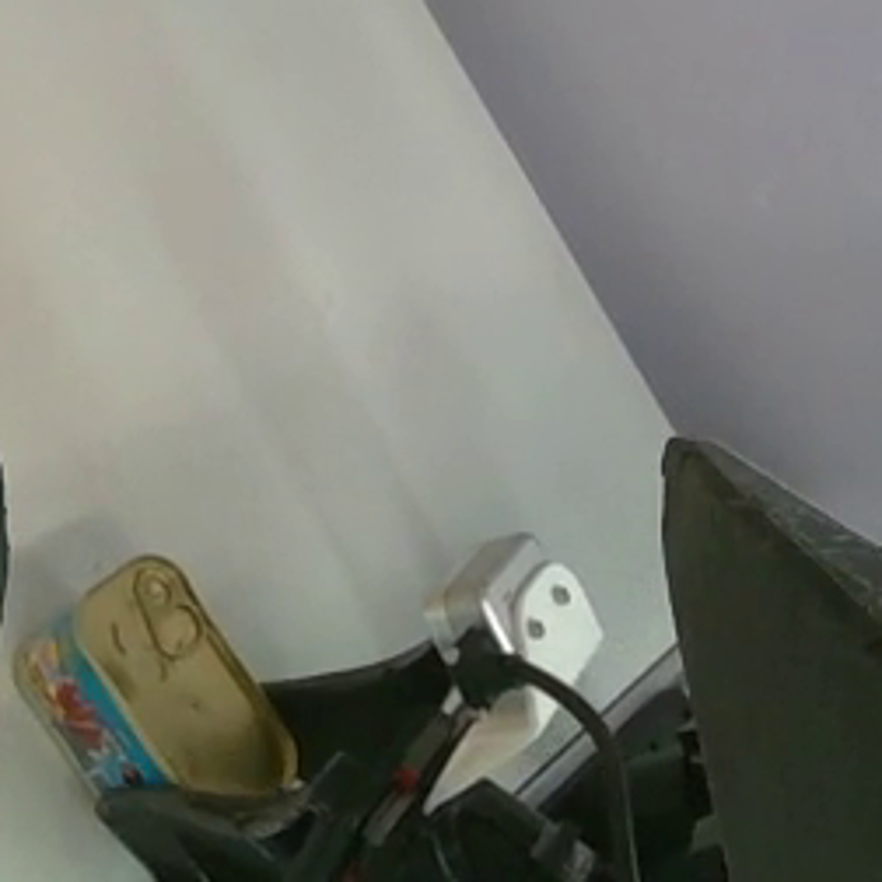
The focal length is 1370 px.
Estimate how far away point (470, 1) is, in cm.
97.4
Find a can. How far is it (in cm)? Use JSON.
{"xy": [134, 677], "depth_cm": 47.6}
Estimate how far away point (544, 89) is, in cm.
95.3
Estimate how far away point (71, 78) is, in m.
0.665
